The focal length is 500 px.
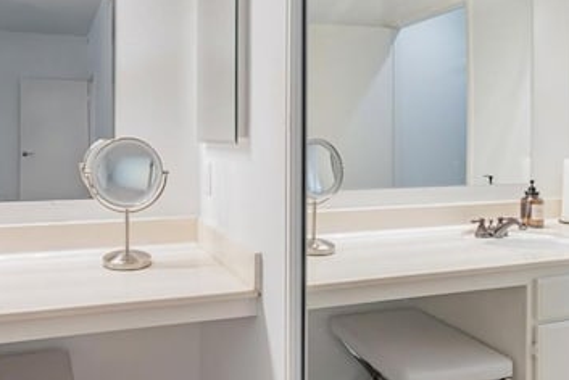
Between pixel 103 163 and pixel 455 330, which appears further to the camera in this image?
pixel 103 163

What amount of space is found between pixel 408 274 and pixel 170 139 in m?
1.21

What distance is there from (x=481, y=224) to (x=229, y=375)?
1143 mm

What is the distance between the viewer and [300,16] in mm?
1199

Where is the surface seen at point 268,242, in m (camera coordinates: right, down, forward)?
(-0.05, 0.14, 1.39)

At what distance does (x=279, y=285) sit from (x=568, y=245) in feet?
2.47

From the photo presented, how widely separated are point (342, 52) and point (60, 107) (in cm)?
117

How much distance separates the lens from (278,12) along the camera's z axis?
127 centimetres

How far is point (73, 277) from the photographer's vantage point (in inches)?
59.5

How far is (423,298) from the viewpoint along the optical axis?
1.05m

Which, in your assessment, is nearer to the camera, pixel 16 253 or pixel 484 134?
pixel 484 134

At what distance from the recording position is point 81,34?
6.01 feet

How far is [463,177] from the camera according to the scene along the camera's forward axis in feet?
3.01

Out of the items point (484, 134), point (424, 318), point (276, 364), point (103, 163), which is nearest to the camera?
point (484, 134)

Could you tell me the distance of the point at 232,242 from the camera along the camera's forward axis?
1.62 m

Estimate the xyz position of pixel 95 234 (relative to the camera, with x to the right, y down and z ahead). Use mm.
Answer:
(-725, 169, 1853)

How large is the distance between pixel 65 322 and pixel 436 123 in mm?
1027

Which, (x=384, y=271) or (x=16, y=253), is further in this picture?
(x=16, y=253)

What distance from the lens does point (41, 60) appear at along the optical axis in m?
1.77

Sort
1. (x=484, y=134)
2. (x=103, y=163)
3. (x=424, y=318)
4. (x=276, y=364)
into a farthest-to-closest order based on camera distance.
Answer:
(x=103, y=163), (x=276, y=364), (x=424, y=318), (x=484, y=134)

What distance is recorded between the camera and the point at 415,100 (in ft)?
3.46

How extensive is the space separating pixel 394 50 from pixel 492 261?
0.49 metres

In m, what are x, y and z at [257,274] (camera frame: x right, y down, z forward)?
(-0.08, 0.24, 1.44)
